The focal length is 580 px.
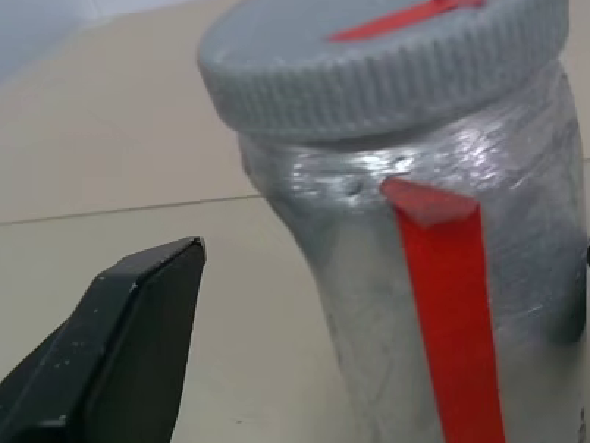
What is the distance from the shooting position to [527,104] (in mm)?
69

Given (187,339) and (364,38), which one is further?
(187,339)

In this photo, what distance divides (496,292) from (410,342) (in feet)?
0.04

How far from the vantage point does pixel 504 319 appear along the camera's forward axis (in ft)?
0.26

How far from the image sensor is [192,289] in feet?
0.30

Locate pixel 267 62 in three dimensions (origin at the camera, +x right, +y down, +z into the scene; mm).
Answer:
(-3, -18, 67)

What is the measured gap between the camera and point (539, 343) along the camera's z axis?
0.08 meters

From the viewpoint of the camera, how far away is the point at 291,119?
0.07 meters

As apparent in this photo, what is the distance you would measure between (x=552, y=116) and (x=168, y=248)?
5.8cm

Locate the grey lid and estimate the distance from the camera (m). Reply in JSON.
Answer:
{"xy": [385, 35], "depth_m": 0.064}

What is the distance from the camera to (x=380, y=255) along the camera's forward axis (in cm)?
7.3

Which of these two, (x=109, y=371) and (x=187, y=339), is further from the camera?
(x=187, y=339)

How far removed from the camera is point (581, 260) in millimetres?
87

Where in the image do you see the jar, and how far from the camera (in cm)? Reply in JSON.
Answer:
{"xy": [458, 314], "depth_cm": 7.6}

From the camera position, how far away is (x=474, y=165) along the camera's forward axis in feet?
0.22

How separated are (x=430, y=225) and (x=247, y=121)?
2.6 cm

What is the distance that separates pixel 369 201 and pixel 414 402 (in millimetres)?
36

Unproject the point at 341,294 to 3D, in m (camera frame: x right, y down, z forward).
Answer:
(0.007, 0.010, 0.082)
